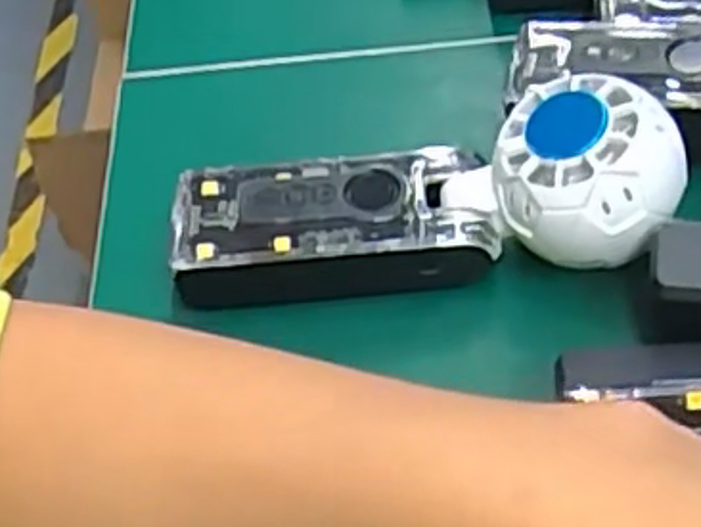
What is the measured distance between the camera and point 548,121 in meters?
0.353

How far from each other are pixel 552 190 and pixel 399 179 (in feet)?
0.185

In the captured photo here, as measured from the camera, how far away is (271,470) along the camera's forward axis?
28.0 cm

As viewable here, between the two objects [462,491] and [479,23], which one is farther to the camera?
[479,23]

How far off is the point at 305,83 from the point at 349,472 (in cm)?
22.8

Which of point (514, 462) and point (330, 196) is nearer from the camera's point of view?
point (514, 462)

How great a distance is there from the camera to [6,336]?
31.4 centimetres

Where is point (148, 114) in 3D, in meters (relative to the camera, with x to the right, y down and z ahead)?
(-0.085, -0.064, 0.478)

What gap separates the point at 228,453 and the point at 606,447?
9.4 centimetres

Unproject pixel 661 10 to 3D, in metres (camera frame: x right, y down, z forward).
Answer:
(0.119, -0.097, 0.410)

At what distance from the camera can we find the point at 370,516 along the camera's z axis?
10.71 inches

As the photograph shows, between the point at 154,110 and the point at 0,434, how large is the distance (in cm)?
21.2

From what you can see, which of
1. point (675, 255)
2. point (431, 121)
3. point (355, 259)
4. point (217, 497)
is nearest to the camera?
point (217, 497)

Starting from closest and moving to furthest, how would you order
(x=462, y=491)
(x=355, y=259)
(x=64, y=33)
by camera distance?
(x=462, y=491), (x=355, y=259), (x=64, y=33)

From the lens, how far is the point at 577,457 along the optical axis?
259mm

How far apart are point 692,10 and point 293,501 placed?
0.240 m

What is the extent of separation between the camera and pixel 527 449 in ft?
0.868

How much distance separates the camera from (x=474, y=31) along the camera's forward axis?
466 mm

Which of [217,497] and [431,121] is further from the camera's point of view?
[431,121]

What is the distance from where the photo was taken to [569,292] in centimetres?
37.3

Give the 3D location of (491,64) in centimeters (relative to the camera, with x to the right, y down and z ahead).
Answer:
(5.8, -8.2, 45.1)

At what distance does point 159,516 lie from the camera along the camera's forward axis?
0.295 meters

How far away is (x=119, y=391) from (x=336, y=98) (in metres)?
0.191
